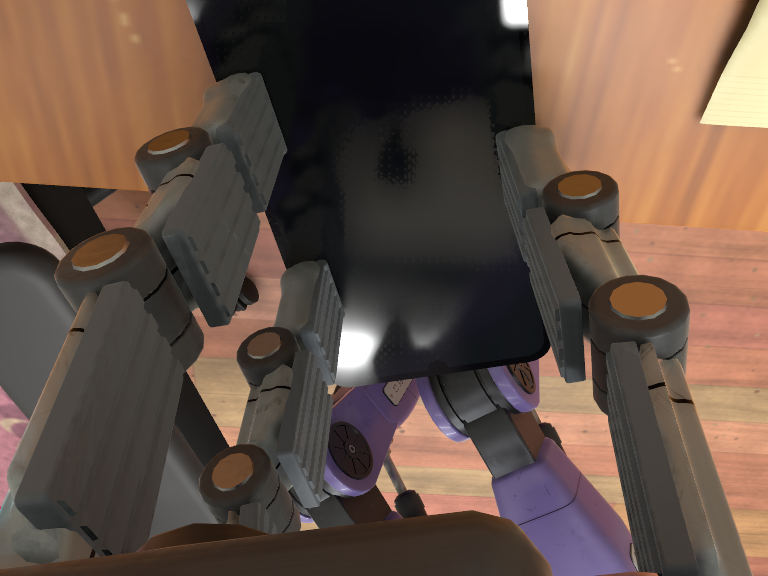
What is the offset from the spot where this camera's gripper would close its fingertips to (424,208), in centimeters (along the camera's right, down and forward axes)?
(0.6, -0.8, 2.0)

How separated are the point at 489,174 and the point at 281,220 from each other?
5.6cm

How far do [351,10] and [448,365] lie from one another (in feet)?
0.363

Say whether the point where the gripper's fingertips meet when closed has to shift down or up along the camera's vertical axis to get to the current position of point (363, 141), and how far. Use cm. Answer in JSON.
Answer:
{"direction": "up", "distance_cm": 2.3}

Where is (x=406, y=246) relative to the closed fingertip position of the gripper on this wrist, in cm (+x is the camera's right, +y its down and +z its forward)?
(0.2, 0.2, 2.7)

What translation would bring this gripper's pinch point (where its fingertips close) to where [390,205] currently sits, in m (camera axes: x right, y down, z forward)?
(-0.003, -0.008, 0.019)

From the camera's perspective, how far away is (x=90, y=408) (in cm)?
7.5

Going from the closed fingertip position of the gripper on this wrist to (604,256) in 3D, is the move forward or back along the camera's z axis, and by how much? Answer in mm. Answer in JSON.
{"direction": "back", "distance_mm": 37}

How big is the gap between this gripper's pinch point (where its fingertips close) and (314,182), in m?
0.030

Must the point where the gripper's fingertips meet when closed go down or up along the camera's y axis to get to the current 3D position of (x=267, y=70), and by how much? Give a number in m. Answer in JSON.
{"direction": "up", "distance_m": 0.037}

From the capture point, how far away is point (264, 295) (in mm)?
1162

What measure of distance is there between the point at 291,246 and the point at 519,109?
7.0 centimetres

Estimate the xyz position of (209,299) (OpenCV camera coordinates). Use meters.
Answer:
(-0.028, 0.002, 0.108)

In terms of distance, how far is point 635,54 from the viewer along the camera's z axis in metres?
0.150

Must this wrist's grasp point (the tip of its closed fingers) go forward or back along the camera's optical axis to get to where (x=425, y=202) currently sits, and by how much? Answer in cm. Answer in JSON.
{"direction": "forward", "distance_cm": 1.9}

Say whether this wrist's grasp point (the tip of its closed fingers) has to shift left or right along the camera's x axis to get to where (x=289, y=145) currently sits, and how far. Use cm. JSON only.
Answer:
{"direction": "left", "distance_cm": 2.8}

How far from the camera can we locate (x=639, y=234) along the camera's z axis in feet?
3.539

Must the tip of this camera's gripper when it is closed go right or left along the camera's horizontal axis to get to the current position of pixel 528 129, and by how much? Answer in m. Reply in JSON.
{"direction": "right", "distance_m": 0.029}

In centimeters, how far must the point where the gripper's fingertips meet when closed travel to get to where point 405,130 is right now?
2.6

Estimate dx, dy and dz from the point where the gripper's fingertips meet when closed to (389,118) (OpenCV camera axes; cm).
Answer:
(-0.3, -2.7, 0.4)
